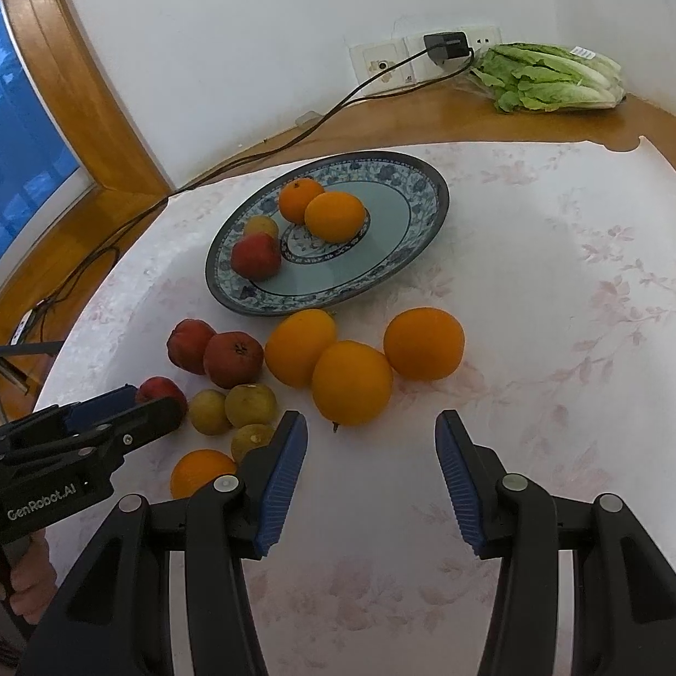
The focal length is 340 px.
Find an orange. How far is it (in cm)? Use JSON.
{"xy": [425, 338], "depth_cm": 13.3}
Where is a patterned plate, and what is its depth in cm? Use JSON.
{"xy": [404, 195], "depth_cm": 22.6}
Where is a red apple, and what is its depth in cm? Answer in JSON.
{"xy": [188, 341], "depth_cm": 16.4}
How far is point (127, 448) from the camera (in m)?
0.119
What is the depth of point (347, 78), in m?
0.396
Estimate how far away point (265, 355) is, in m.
0.157
